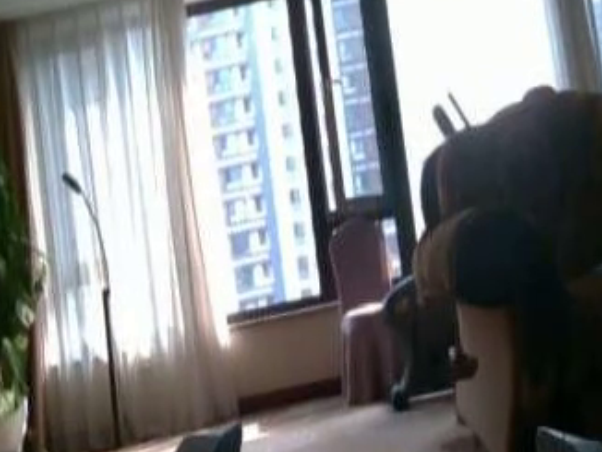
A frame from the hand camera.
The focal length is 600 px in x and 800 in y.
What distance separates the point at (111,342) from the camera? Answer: 4.07 m
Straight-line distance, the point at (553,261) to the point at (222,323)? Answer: 2.87 m
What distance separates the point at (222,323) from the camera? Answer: 4.08 m
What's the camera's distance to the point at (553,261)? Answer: 1.50 m
